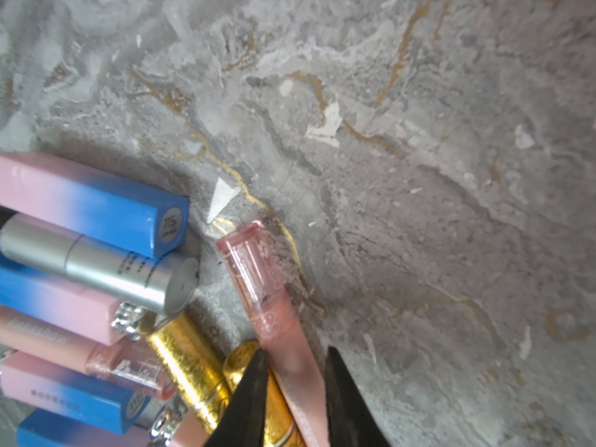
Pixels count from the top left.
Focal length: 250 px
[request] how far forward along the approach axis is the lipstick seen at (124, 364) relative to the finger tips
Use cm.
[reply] 1.3cm along the approach axis.
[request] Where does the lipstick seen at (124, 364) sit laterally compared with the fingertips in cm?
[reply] 8.2cm to the left to line up with the lipstick seen at (124, 364).
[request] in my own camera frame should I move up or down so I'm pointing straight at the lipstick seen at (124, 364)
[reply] The answer is down.
